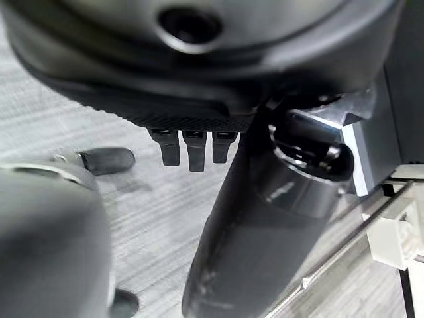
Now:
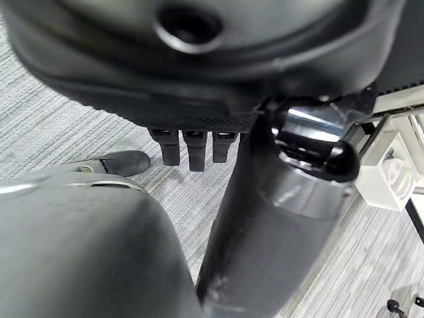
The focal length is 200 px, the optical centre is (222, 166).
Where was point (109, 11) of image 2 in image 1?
on the gripper
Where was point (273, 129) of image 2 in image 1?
moved
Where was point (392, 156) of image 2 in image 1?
[405, 220]
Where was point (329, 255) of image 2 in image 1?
[331, 293]
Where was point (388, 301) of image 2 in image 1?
out of view
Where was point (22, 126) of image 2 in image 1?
hidden
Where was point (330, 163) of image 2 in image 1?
on the gripper
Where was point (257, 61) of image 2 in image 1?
on the gripper
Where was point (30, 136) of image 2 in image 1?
hidden
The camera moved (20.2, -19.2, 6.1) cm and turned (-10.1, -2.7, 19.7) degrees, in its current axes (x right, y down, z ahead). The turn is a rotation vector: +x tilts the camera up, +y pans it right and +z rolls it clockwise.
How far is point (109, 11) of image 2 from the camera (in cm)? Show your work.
Same point in image 1: it moves with the camera, so can't triangulate
Estimated depth ≈ 4.0 cm
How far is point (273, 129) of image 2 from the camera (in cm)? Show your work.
Same point in image 1: it moved, so can't triangulate
Estimated depth ≈ 5.6 cm
